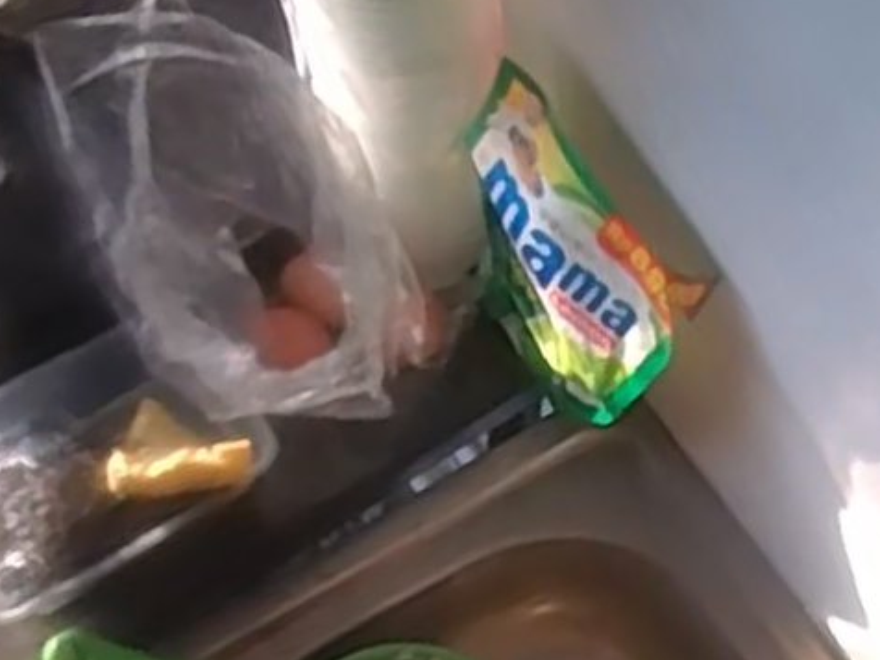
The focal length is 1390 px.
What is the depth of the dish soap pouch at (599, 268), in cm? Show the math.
Edge pixels: (468, 140), (664, 374)
Real size ≈ 16.3 cm
Apparent size = √((664 − 468)² + (374 − 140)²) = 305 px
Depth = focal length × real size / apparent size = 1390 × 16.3 / 305 = 74.3 cm
